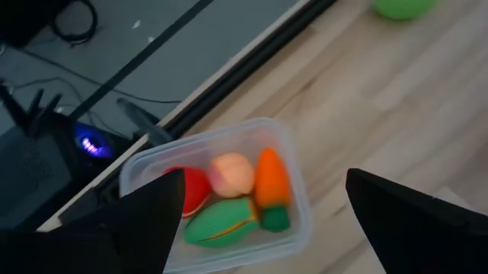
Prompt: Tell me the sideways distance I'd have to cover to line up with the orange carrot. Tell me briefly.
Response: I'd say 1.8 cm to the right.

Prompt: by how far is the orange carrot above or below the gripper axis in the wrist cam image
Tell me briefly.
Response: Around 7.9 cm down, I think.

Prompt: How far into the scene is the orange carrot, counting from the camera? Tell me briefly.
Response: 26.5 cm.

